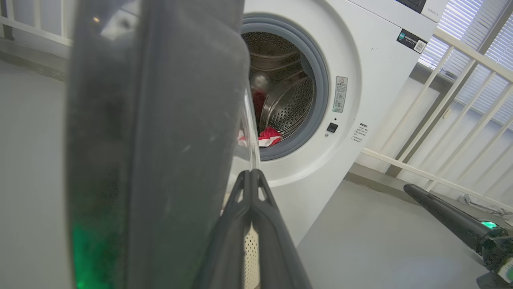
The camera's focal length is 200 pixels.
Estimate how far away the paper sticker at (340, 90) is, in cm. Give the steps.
Physical size ≈ 7.8 cm
Endpoints: (338, 112), (342, 76)
Apparent size = √((342 - 338)² + (112 - 76)²) = 36 px
Depth = focal length · physical size / apparent size = 200 · 7.8 / 36 = 43.3 cm
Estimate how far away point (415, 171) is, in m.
1.36
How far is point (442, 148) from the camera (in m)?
1.27
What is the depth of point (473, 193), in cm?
132.4
